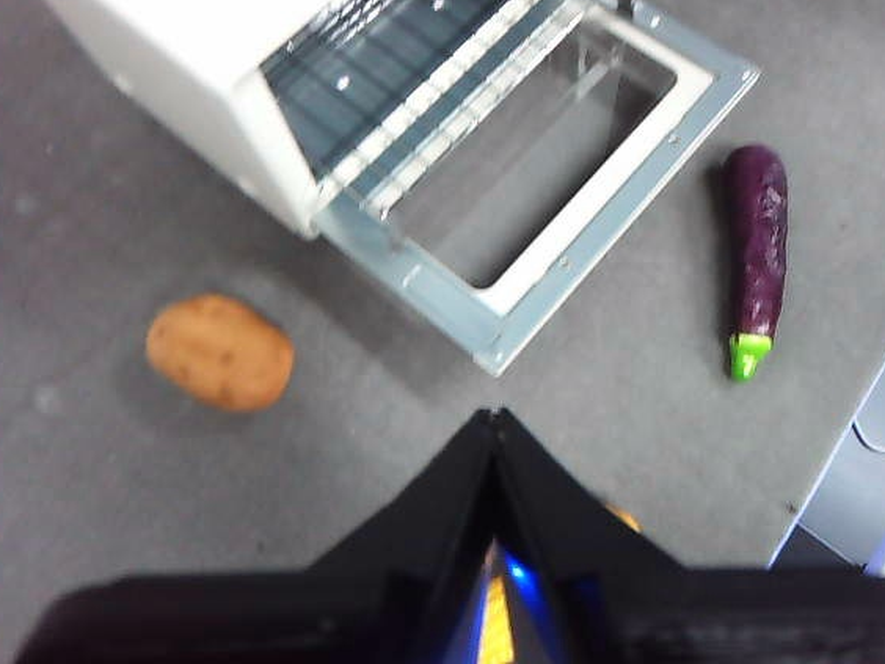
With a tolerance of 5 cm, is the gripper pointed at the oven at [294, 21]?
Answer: no
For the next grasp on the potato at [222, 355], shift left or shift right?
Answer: left
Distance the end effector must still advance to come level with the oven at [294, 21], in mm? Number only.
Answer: 243
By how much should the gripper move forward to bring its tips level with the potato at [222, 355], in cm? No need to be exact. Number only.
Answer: 29
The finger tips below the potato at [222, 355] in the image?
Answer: yes
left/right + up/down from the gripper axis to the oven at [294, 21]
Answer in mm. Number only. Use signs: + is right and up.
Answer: (-91, 71)
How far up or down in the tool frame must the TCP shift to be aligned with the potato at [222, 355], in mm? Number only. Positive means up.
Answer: -118
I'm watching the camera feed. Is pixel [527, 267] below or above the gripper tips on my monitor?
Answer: above
